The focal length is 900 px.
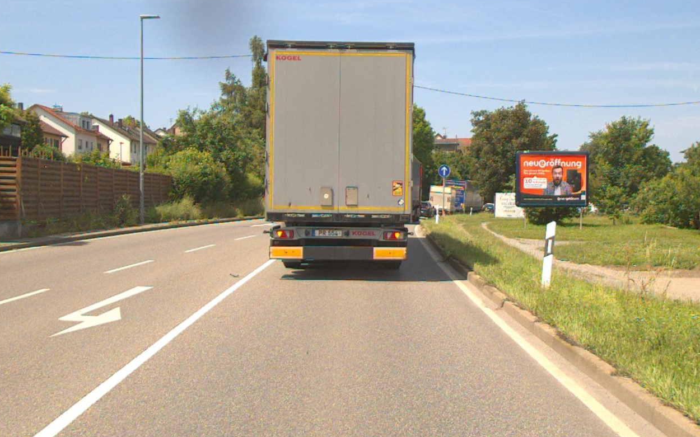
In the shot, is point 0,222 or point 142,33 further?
point 142,33

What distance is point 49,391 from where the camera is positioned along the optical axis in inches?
272

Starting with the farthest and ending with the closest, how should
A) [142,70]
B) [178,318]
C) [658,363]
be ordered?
1. [142,70]
2. [178,318]
3. [658,363]

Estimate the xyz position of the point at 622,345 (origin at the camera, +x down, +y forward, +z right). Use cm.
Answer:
(105, 779, 236)

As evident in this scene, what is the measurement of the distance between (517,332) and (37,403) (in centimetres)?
537

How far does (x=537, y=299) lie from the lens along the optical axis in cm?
1100

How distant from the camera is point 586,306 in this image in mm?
10226

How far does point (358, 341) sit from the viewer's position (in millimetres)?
9364

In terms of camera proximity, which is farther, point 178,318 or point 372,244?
point 372,244

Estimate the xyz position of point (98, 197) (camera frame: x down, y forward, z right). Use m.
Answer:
(-0.72, 32.50, -8.93)

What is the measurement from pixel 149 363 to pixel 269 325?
2324 millimetres

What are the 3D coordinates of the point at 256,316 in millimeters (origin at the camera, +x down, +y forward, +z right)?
(1128, 10990, -1127)

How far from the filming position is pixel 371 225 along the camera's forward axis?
1835 centimetres

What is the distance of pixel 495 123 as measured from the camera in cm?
7155

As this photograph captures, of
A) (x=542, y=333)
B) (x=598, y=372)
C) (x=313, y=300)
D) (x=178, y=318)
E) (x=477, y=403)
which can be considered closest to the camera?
(x=477, y=403)

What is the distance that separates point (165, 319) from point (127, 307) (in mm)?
1198

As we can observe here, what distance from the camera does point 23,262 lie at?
18.7 m

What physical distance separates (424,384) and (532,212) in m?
50.2

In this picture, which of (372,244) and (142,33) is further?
(142,33)

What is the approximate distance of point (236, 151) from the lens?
52593mm

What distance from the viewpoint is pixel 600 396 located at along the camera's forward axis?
671cm

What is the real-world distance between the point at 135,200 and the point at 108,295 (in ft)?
82.4

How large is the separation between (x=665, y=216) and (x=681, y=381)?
48258mm
